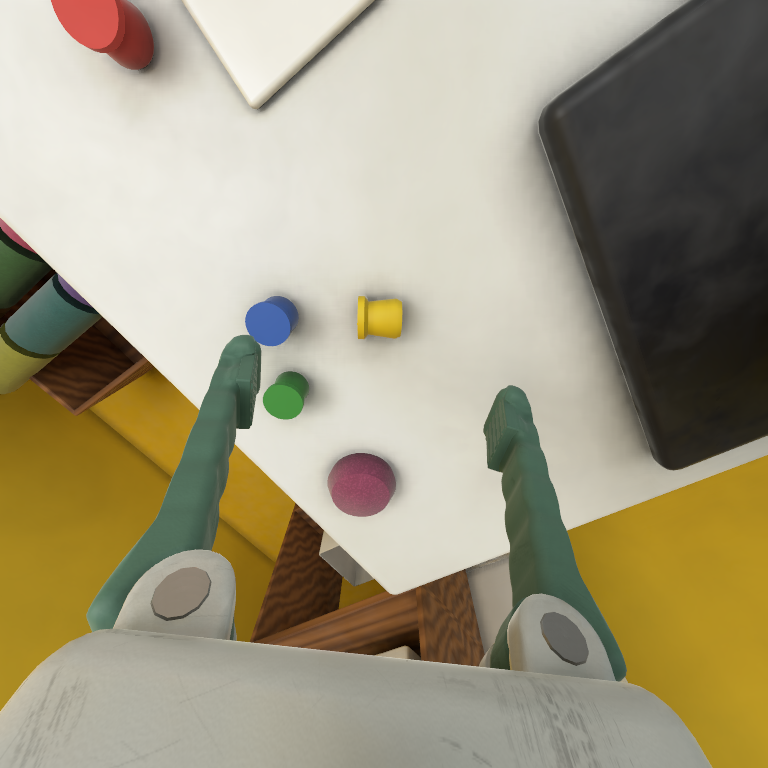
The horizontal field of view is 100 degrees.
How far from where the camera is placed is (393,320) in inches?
9.65

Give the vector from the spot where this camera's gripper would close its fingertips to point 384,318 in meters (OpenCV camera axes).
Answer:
(0.003, -0.051, 0.069)

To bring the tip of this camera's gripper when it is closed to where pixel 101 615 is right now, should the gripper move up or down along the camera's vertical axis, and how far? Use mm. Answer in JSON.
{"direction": "down", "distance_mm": 40}

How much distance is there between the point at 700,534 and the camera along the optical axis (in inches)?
44.88

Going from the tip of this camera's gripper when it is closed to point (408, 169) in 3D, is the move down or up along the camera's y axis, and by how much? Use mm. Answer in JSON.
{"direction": "up", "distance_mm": 154}

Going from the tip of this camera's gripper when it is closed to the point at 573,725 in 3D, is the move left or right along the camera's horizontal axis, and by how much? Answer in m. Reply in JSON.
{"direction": "right", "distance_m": 0.030}

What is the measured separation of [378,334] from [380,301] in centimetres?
2.5

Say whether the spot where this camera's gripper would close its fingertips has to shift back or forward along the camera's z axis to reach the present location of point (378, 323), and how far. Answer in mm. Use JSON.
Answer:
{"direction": "forward", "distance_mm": 70}

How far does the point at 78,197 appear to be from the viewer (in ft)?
0.783

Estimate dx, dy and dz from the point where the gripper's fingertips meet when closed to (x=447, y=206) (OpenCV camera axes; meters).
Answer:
(0.050, -0.133, 0.062)

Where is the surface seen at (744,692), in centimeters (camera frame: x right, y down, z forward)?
(94.0, 80.4, 84.1)

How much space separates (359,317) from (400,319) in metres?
0.031

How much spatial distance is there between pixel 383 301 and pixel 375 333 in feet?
0.083

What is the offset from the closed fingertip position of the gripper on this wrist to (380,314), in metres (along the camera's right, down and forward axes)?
(0.000, -0.054, 0.069)

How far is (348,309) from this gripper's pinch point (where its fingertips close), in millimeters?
119

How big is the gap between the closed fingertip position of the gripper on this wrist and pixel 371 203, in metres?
0.148

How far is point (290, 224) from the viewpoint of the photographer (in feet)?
0.804

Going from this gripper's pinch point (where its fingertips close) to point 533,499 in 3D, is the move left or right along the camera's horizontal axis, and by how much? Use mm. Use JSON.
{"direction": "right", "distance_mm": 52}

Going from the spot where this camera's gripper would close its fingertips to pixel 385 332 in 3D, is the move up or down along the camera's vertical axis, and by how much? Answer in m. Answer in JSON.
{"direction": "up", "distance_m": 0.042}

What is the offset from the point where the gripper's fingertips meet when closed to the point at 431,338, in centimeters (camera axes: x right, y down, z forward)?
(4.4, -4.2, 10.7)
